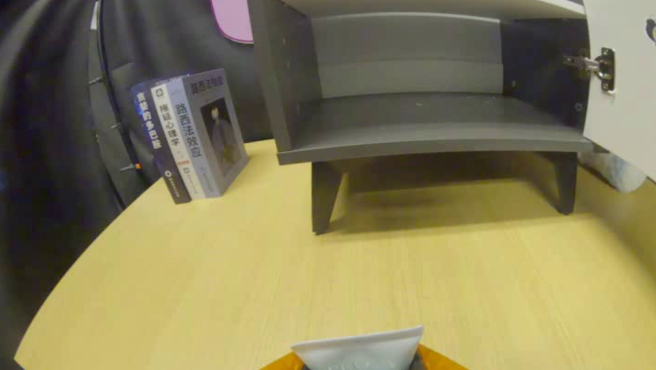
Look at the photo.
- Please determine how far apart the grey cabinet seen at (x=426, y=128) and the wooden table seen at (x=209, y=290) are. I need it in cm.
- 29.9 cm
- Let me know whether the grey cabinet seen at (x=426, y=128) is farther from the camera than 50 cm.
- no
- Point (x=288, y=135) to point (x=593, y=326), how far? I need it in cm.
- 34.0 cm
- So how far away from us is the wooden table seen at (x=209, y=290) in this picture? I need it in cm.
- 29.1 cm
